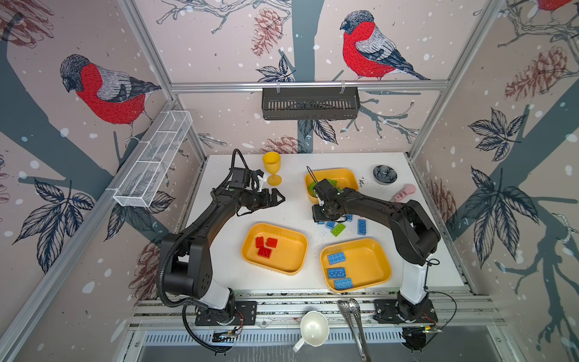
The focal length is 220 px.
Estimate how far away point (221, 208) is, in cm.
57.3
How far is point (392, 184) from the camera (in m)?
1.068
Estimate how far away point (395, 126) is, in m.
1.167
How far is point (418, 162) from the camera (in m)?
1.280
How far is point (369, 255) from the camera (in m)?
0.876
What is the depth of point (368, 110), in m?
1.096
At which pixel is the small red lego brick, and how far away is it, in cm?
(259, 241), 91.0 cm
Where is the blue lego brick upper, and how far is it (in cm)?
(340, 272), 81.4 cm
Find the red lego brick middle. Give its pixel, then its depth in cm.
(271, 242), 90.2 cm
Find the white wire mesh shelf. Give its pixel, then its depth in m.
(176, 124), 0.949 m
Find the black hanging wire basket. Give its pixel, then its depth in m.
(277, 104), 0.972 m
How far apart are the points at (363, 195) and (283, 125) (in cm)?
65.4
